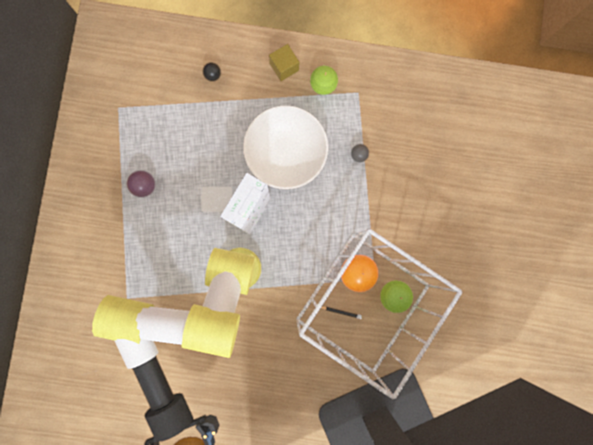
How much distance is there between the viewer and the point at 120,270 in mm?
931

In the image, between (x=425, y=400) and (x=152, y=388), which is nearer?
(x=152, y=388)

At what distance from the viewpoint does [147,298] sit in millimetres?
928

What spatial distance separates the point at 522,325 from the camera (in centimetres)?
94.7

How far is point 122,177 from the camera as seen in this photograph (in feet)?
3.099

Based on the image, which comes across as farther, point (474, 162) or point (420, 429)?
point (474, 162)

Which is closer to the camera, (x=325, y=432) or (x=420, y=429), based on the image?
(x=420, y=429)

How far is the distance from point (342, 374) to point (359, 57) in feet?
2.270

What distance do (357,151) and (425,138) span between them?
169 millimetres

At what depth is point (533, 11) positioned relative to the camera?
178.2 cm

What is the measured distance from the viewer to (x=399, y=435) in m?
0.773

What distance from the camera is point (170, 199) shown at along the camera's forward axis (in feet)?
3.096

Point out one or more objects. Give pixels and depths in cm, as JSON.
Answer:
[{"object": "ball", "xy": [359, 153], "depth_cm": 92.4}, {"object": "cube", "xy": [283, 62], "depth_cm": 92.9}, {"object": "card", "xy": [216, 197], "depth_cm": 94.6}, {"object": "bowl", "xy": [285, 147], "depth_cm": 95.6}]

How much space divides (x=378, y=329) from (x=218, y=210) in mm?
425

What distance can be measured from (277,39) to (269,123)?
20.2cm

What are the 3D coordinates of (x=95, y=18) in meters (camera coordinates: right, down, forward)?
(-0.443, -0.451, 0.973)

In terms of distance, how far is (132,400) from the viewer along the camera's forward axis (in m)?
0.910

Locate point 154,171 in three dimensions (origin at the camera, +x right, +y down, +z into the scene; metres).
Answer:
(-0.306, -0.111, 0.948)
